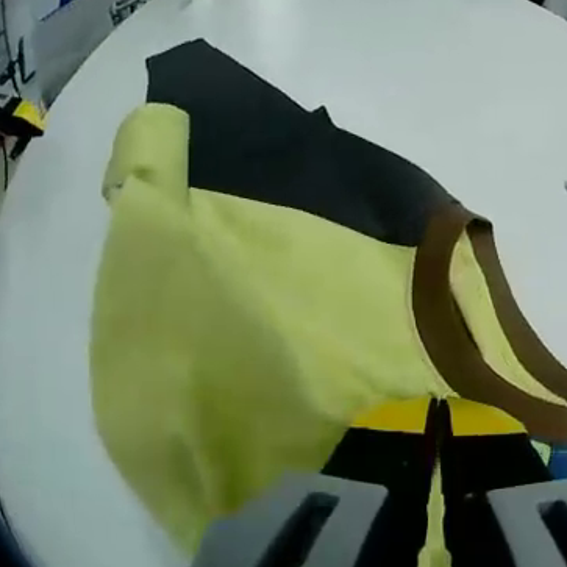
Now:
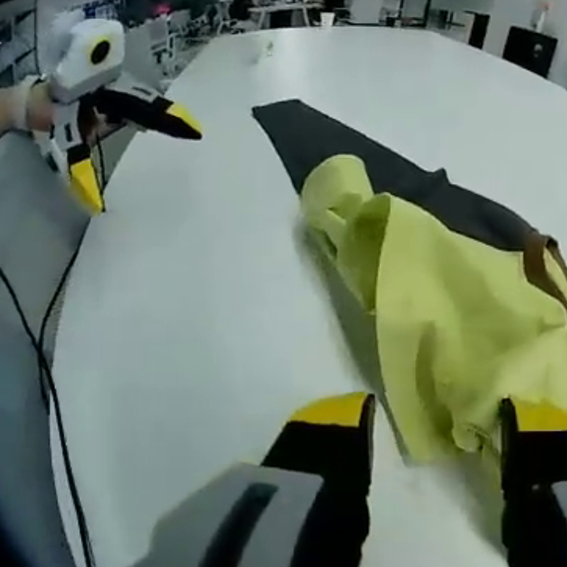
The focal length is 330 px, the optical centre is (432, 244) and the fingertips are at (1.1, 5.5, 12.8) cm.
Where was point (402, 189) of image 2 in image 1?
[244, 146]
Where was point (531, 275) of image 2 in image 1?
[420, 300]
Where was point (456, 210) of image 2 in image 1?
[327, 172]
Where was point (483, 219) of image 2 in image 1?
[366, 185]
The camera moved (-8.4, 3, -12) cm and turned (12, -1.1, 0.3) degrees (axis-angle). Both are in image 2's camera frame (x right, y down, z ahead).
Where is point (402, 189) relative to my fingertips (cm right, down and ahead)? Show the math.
In image 1: (244, 146)
Lens distortion: too large to triangulate
Estimated depth: about 32.7 cm
Right of the camera = (x - centre x) * depth / focal length = (402 - 432) * 32.7 / 330 = -3.0 cm
Down from the camera = (y - centre y) * depth / focal length = (189 - 244) * 32.7 / 330 = -5.5 cm
From the fingertips = (right, down, depth) - fingertips = (-3.0, -5.5, 32.7) - (1.1, 5.5, 12.8) = (-4.1, -11.0, 19.9) cm
Would the fingertips close on that exact spot? no
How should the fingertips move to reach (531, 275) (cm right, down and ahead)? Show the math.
In image 1: (420, 300)
Lens distortion: small
With the camera's turn undone = (420, 300) rotated by (-12, 1.1, -0.3) degrees = (426, 375)
Parallax in x = 426 - 531 = -105 px
Pixels from centre = 426 - 432 = -6 px
Depth = (focal length * move right - pixels from centre * move ahead) / parallax = (330 * (-8.4) - (-6) * (-12)) / (-105) = (-2772 - 72) / (-105) = -2844 / (-105) = 27.1 cm
Right of the camera: about 8.4 cm
Down from the camera: about 2.6 cm
From the fingertips = (right, down, depth) - fingertips = (8.4, 2.6, 27.1) - (1.1, 5.5, 12.8) = (7.3, -2.9, 14.3) cm
Would the fingertips close on that exact spot? no
